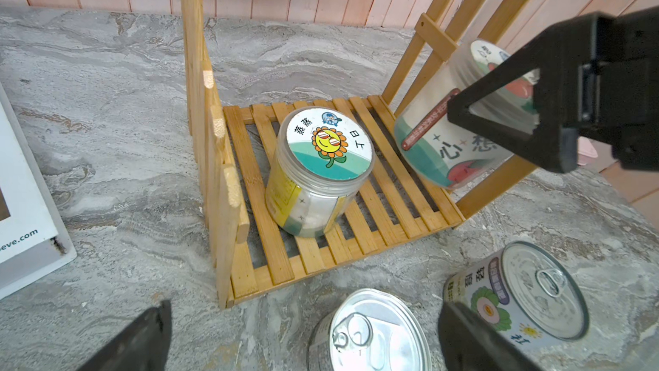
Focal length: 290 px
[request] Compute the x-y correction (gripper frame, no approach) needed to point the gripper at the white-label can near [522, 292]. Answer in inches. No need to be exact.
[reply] right 7 and down 4
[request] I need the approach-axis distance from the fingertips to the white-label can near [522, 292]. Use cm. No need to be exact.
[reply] 9
